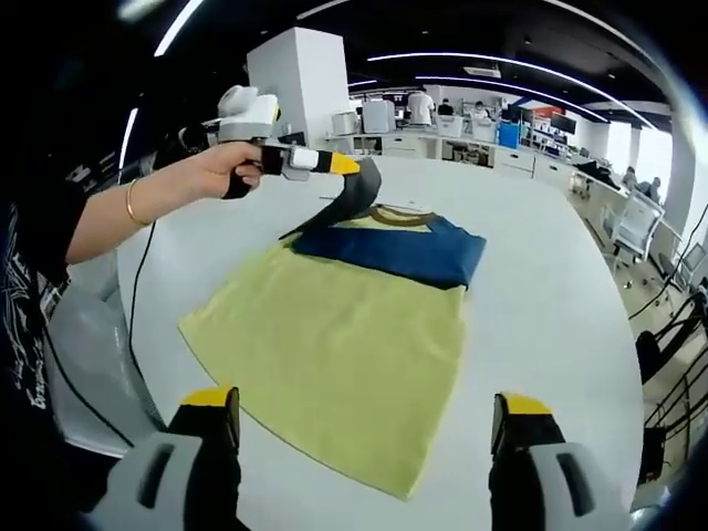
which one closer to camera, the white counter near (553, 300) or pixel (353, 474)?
pixel (353, 474)

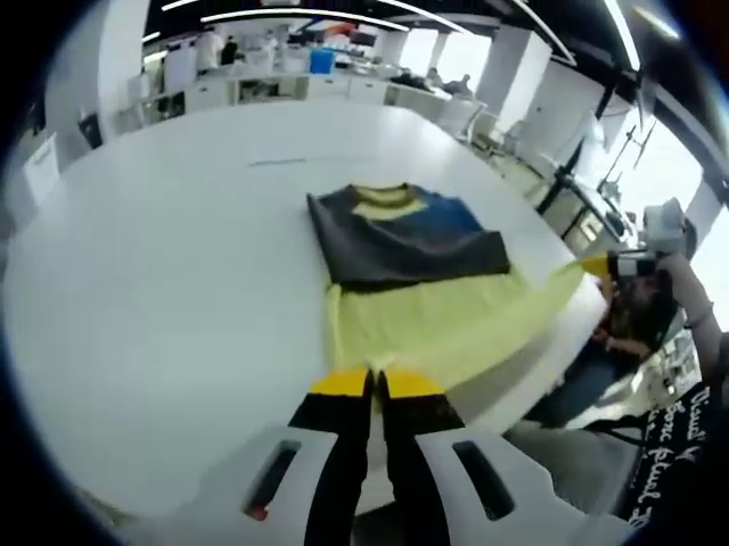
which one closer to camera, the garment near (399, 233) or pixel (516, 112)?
the garment near (399, 233)

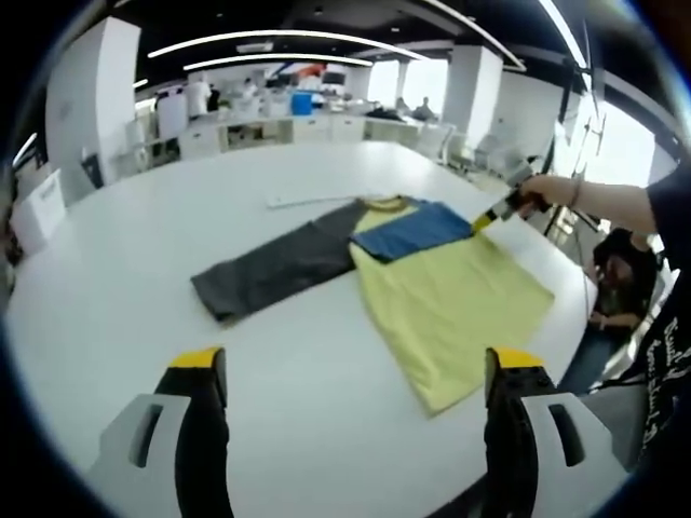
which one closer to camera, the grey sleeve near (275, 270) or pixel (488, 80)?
the grey sleeve near (275, 270)

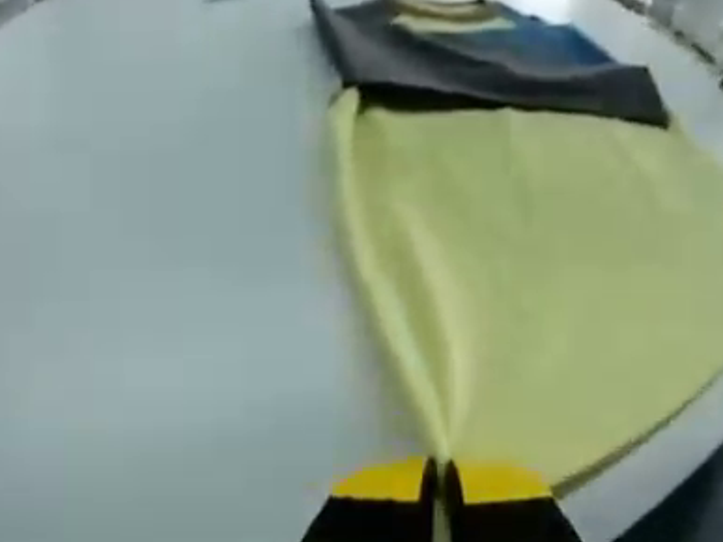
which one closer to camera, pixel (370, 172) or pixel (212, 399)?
pixel (212, 399)

